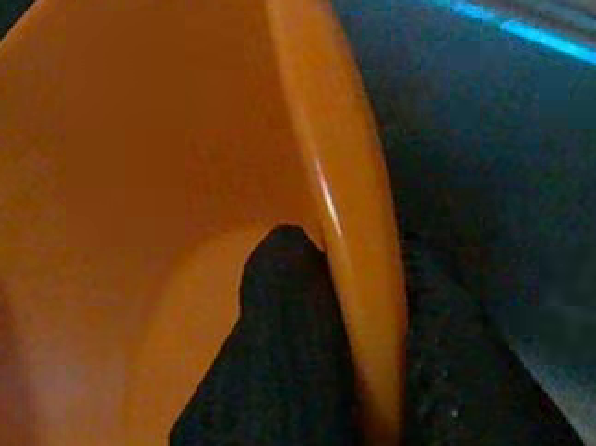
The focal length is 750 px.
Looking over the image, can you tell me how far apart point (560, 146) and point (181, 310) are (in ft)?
0.66

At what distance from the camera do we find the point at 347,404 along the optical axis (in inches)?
2.58

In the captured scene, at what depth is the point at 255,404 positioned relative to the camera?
0.06 meters

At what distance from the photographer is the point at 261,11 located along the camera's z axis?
3.87 inches

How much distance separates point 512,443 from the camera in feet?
0.20

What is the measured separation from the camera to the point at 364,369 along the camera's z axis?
0.07 m

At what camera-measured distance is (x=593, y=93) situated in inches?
11.50

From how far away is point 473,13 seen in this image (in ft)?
0.98

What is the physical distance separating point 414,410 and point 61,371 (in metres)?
0.14

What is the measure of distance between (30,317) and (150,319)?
0.130 ft

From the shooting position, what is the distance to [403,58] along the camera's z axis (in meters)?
0.32

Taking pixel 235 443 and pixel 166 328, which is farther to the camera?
pixel 166 328

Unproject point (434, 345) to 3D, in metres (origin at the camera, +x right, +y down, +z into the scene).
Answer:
(0.012, 0.011, 0.068)

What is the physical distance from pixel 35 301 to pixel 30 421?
3.1 centimetres

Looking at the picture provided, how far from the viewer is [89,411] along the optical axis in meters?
0.19

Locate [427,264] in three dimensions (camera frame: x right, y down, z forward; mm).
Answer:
(13, 4, 77)

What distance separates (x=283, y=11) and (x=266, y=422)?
4.8 cm

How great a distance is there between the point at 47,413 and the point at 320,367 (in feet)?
0.48

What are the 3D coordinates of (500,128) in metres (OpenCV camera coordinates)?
(0.086, -0.040, 0.313)

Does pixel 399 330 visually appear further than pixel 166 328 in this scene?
No
